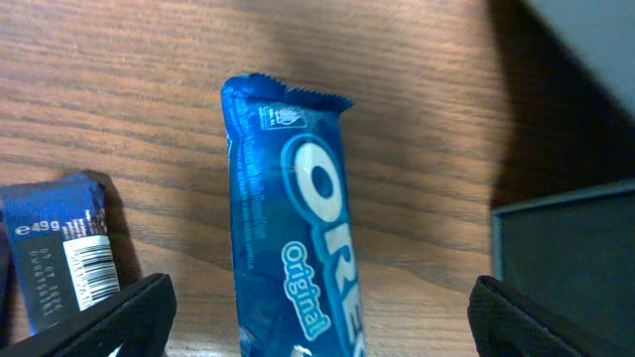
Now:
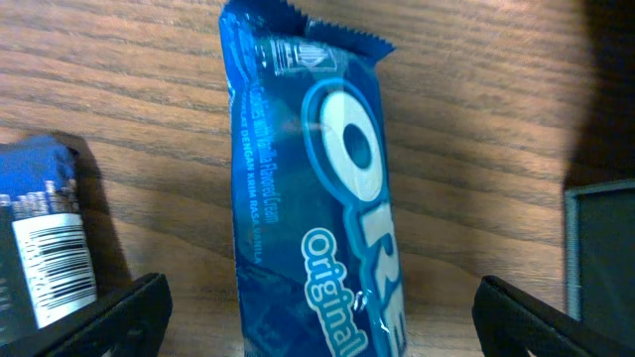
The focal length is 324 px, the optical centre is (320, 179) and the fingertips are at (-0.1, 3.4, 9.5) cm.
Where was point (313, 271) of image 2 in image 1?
[290, 273]
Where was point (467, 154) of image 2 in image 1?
[415, 183]
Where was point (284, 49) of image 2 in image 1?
[268, 113]
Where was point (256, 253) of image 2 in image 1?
[249, 261]
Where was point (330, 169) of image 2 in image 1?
[302, 199]
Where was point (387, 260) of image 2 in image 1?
[345, 264]
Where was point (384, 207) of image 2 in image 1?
[343, 226]
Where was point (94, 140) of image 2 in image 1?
[117, 176]
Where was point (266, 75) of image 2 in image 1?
[255, 132]
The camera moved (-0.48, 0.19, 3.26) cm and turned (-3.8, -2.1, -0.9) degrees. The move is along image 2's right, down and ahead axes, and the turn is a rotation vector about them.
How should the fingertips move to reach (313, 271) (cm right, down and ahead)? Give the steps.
Match in image 1: (290, 273)
Lens distortion: small
Without the rotation = (290, 273) rotated by (3.8, 2.1, 0.9) degrees = (301, 250)
Shift in y = 250 - 271 = -21 px
Pixels from centre = 250 - 179 = 71 px
Depth = (focal length * move down - pixels from centre * move ahead) / shift = (324 * 0.19 - 71 * 3.26) / (-21) = (61.56 - 231.46) / (-21) = -169.9 / (-21) = 8.1 cm
Right of the camera = (x - centre x) * depth / focal length = (313 - 320) * 8.1 / 324 = -0.2 cm
Down from the camera = (y - centre y) * depth / focal length = (271 - 179) * 8.1 / 324 = 2.3 cm
From the fingertips = (right, down, depth) - fingertips = (-0.2, 2.3, 8.1) - (-0.1, 3.4, 9.5) = (-0.1, -1.1, -1.4) cm
Would the fingertips close on that exact spot? maybe
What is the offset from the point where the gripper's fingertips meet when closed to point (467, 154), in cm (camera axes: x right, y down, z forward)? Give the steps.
Match in image 1: (415, 183)
Lens distortion: small
Without the rotation = (415, 183) rotated by (3.8, 2.1, 0.9) degrees = (428, 163)
Shift in x = 428 - 467 = -39 px
Pixels from centre = 428 - 320 = 108 px
Depth = (focal length * move right - pixels from centre * move ahead) / shift = (324 * (-0.48) - 108 * 3.26) / (-39) = (-155.52 - 352.08) / (-39) = -507.6 / (-39) = 13.0 cm
Right of the camera = (x - centre x) * depth / focal length = (467 - 320) * 13.0 / 324 = 5.9 cm
Down from the camera = (y - centre y) * depth / focal length = (154 - 179) * 13.0 / 324 = -1.0 cm
From the fingertips = (right, down, depth) - fingertips = (5.9, -1.0, 13.0) - (-0.1, 3.4, 9.5) = (6.0, -4.4, 3.5) cm
Would the fingertips close on that exact spot? no
